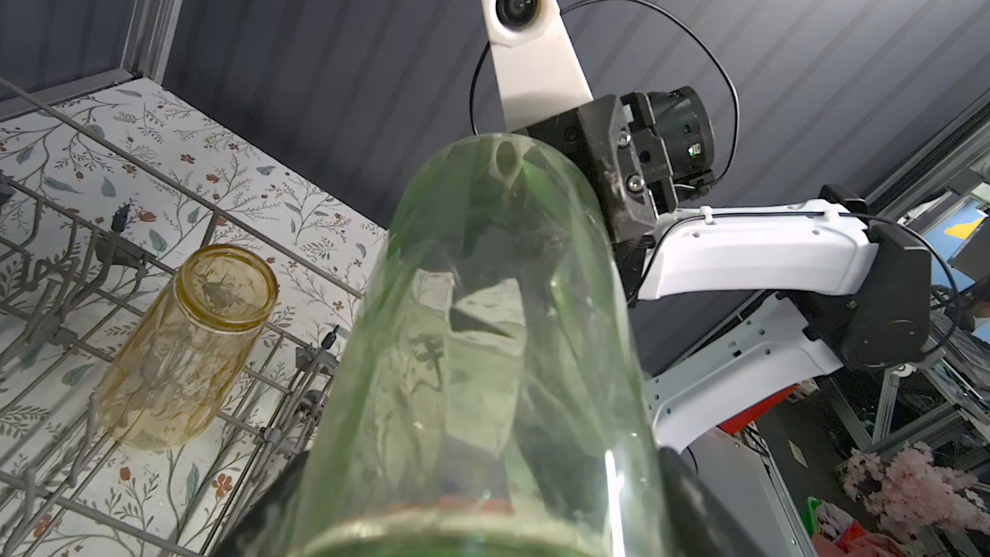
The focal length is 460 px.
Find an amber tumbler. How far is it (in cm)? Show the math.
Pixel: (161, 393)
Endpoints: (128, 444), (252, 253)
Apparent size = √((252 − 128)² + (444 − 253)²) = 228 px
True size ≈ 15.2 cm
Distance = focal length × true size ÷ apparent size = 460 × 15.2 ÷ 228 = 30.7 cm
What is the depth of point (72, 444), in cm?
33.4
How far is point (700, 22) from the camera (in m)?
0.594
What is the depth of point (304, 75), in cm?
68.2
